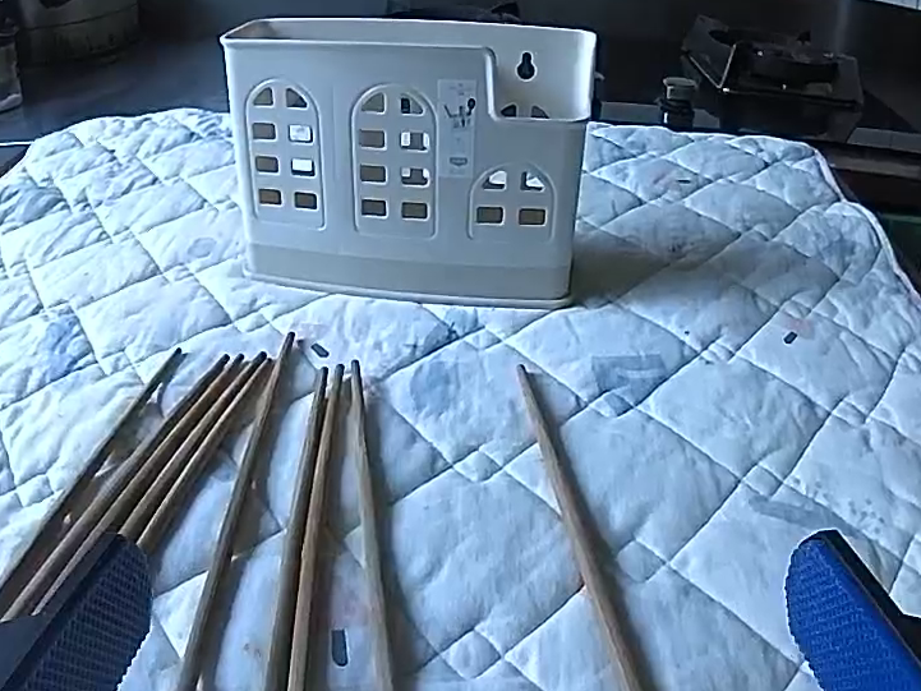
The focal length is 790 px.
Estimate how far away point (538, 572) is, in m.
0.278
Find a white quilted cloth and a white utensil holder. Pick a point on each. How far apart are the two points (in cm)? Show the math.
White quilted cloth: pixel (751, 381), depth: about 38.0 cm
White utensil holder: pixel (403, 156), depth: about 39.9 cm
Offset in the image plane: about 21.1 cm
Depth offset = 39.9 - 38.0 = 1.9 cm
Straight-line distance = sqrt(offset in the image plane^2 + depth offset^2) = sqrt(21.1^2 + 1.9^2) = 21.2 cm
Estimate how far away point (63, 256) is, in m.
0.488
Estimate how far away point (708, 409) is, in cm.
36.1
